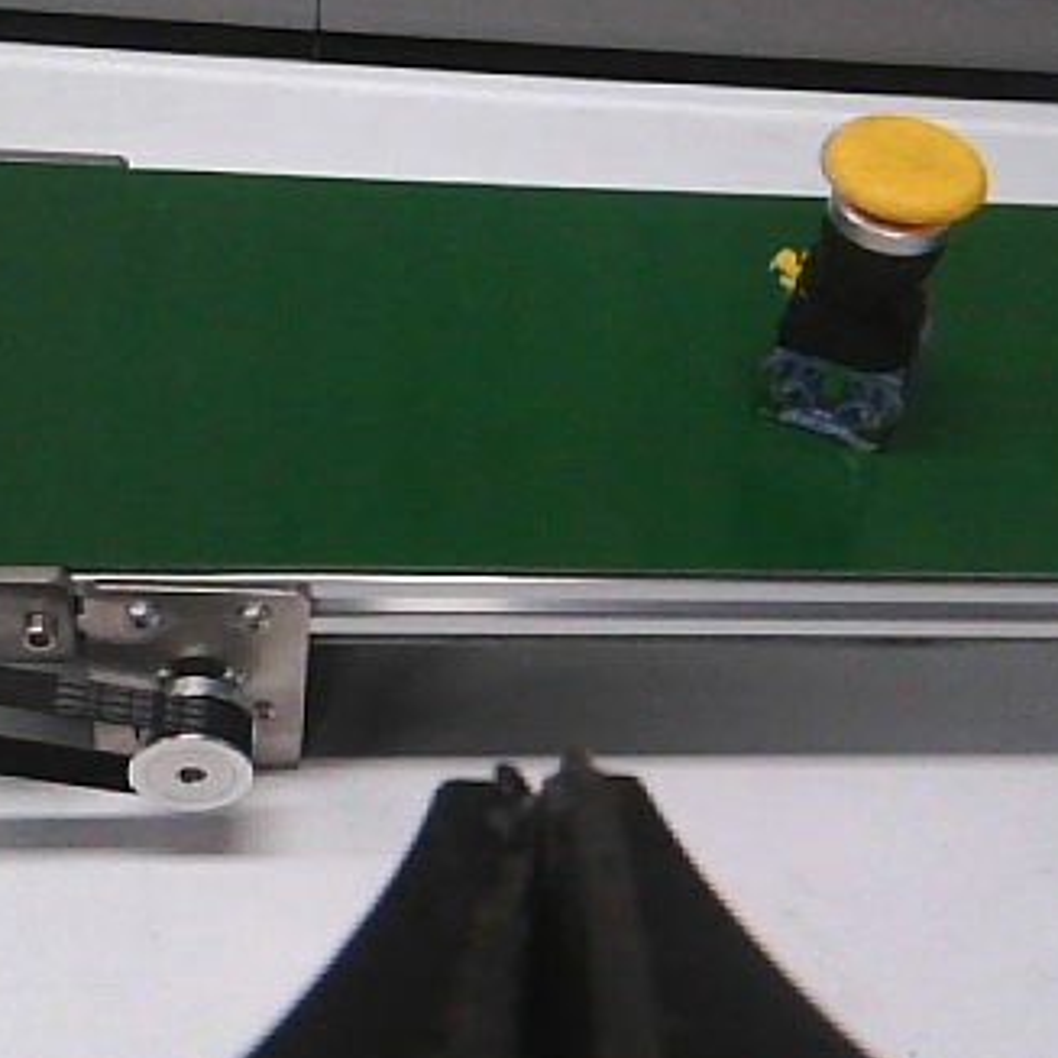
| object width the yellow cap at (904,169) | 0.04 m |
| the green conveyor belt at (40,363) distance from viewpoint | 0.39 m |
